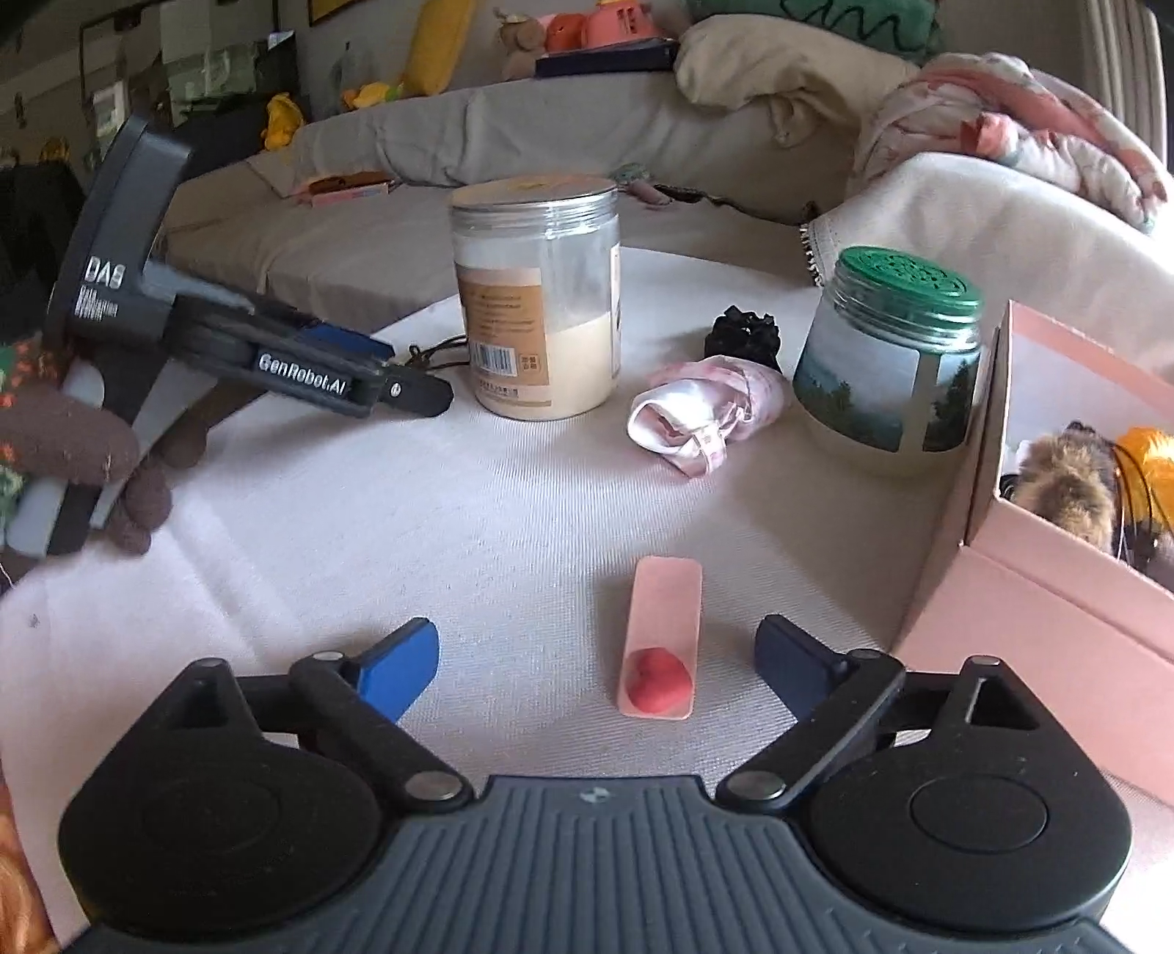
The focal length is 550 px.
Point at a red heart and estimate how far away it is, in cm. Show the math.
Location: (660, 685)
Endpoints: (626, 687), (688, 673)
Apparent size = sqrt((688 - 626)**2 + (687 - 673)**2) = 64 px
Real size ~ 1.7 cm
Depth = focal length * real size / apparent size = 550 * 1.7 / 64 = 14.6 cm
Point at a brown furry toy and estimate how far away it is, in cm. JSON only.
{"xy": [1065, 478], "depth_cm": 15.0}
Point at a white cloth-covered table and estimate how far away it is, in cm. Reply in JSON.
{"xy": [456, 529], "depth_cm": 19.8}
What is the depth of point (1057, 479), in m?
0.152
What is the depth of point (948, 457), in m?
0.197
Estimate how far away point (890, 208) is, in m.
0.281
